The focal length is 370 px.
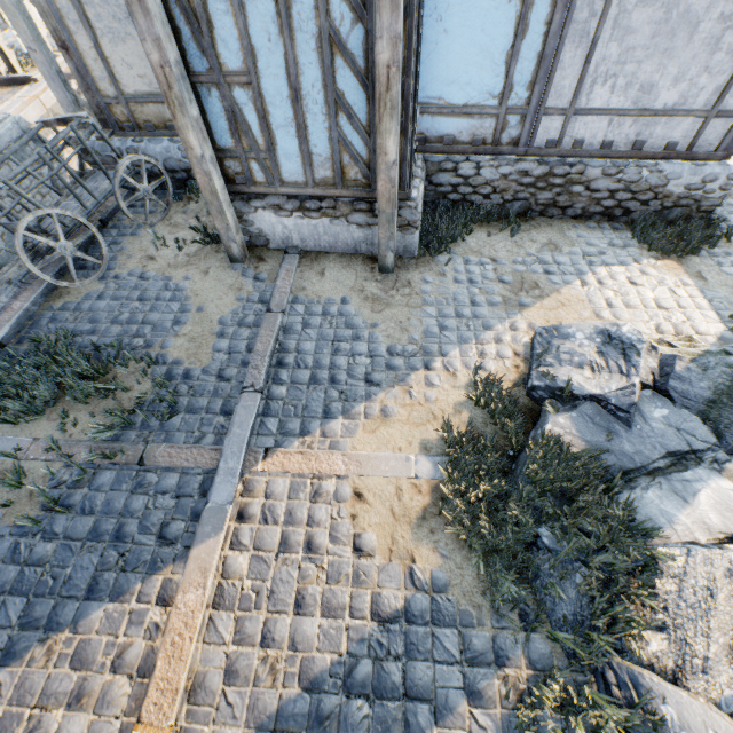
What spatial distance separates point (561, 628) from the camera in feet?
10.3

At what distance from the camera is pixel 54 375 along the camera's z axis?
16.2ft

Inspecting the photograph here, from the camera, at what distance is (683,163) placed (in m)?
5.89

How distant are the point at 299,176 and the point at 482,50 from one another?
317cm

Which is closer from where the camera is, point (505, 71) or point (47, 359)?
point (47, 359)

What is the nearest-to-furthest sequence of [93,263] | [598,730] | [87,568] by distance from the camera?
[598,730] < [87,568] < [93,263]

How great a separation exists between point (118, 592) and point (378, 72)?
231 inches

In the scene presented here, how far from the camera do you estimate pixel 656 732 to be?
2.64 m

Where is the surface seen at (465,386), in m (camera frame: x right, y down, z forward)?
(1.27, 0.26, 4.70)

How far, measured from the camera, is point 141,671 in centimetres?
311

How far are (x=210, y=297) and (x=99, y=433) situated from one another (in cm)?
256

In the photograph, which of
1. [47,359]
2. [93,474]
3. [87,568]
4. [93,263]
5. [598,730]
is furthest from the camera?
[93,263]

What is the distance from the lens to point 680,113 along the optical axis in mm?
5469

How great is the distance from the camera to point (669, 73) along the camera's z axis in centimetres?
516

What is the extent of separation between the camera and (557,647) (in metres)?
3.10

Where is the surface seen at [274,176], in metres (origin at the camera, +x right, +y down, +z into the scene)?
(-1.40, -2.87, 5.56)

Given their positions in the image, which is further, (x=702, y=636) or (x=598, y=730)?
(x=702, y=636)

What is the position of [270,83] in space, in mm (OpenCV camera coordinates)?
(-1207, -3577, 4625)

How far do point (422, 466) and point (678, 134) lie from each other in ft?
21.5

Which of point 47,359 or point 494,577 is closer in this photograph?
point 494,577

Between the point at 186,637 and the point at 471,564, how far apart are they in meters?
2.63

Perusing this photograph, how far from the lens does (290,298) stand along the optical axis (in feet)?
19.0

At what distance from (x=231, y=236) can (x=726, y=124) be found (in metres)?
7.77
